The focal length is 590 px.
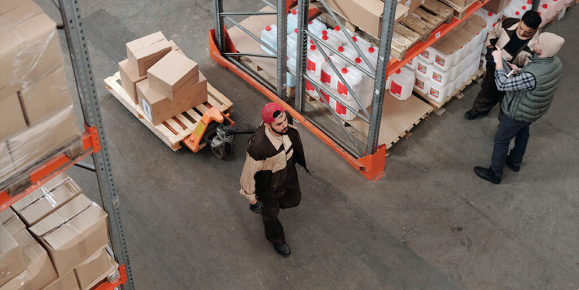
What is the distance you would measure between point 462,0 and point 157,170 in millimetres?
3980

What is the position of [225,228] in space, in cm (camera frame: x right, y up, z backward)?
(-71, -93, -653)

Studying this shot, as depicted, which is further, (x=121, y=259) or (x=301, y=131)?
(x=301, y=131)

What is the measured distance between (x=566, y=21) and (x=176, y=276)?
7.11 meters

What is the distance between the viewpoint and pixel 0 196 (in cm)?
329

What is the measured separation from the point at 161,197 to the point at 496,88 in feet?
14.1

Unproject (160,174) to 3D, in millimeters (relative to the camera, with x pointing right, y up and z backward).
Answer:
(-1550, -349, -7031)

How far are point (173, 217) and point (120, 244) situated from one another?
2.23 meters

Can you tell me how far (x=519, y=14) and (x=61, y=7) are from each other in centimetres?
672

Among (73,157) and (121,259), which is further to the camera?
(121,259)

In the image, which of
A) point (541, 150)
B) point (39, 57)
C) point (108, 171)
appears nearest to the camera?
point (39, 57)

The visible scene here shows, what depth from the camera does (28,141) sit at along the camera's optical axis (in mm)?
3254

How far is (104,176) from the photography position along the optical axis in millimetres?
3895

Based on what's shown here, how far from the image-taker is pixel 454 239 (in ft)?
21.2

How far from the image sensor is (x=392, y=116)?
7484 mm

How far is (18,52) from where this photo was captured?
9.70 ft

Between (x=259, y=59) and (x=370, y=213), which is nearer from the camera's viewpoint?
(x=370, y=213)

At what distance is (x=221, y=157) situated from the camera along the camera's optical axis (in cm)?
716

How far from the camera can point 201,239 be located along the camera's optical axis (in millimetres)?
6430

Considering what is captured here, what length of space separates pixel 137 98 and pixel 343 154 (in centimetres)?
267

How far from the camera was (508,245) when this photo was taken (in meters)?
6.41

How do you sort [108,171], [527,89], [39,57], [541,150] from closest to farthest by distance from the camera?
[39,57], [108,171], [527,89], [541,150]

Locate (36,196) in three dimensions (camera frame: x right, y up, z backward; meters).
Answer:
(-1.75, -0.36, -4.06)
